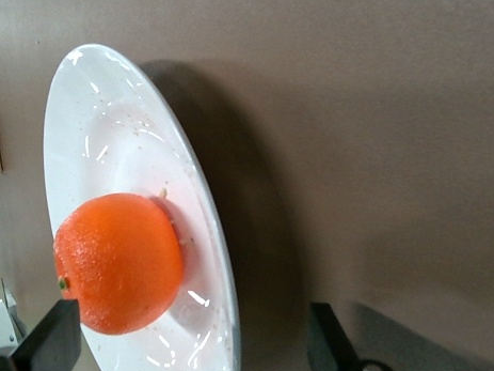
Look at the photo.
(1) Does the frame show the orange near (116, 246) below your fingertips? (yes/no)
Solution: No
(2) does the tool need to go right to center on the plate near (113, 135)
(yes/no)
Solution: No
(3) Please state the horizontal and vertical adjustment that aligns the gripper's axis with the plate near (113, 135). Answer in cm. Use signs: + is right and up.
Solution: (-5.8, 6.6)
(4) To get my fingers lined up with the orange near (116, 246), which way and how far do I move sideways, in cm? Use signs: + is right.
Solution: -4.1
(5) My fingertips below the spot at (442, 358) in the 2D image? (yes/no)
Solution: No
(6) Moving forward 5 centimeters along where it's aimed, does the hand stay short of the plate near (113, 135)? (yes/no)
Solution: Yes
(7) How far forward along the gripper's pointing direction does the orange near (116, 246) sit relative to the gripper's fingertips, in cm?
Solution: 3.8
